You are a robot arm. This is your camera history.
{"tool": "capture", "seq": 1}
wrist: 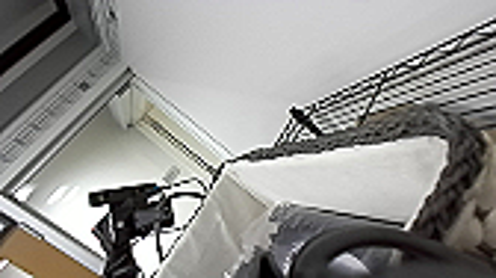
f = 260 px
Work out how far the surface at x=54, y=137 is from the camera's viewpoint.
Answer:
126.1 cm
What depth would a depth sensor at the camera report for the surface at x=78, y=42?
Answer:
137.3 cm
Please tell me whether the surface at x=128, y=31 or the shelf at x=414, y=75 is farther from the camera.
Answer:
the surface at x=128, y=31
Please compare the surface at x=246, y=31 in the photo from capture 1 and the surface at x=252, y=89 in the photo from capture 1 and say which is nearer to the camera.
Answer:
the surface at x=246, y=31 in the photo from capture 1
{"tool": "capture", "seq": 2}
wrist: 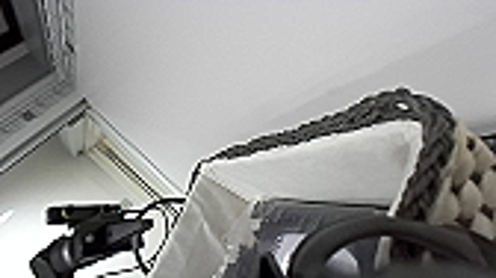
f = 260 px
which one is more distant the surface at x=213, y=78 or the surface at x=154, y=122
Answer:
the surface at x=154, y=122
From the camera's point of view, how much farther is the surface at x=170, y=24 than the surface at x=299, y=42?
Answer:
17.0 cm
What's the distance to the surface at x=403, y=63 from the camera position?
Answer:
37.0 cm
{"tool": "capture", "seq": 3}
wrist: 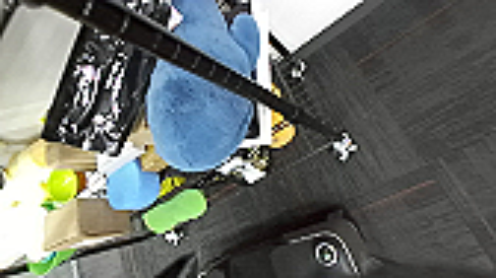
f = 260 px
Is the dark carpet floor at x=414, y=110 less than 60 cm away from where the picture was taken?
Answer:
nope
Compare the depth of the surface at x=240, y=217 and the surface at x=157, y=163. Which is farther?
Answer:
the surface at x=240, y=217
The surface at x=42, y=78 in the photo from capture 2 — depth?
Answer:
125.9 cm
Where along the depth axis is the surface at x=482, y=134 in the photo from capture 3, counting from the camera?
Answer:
75.7 cm
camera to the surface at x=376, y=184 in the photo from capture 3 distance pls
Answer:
89.2 cm
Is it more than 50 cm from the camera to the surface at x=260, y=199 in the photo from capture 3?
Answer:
yep
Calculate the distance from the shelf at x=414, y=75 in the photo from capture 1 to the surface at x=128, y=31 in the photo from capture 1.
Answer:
110.4 cm
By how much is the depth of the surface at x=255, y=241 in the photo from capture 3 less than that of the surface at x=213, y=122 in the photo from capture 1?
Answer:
27.0 cm
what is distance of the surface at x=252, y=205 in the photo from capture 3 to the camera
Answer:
112.6 cm
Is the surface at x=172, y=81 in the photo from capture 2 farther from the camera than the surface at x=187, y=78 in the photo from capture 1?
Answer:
nope
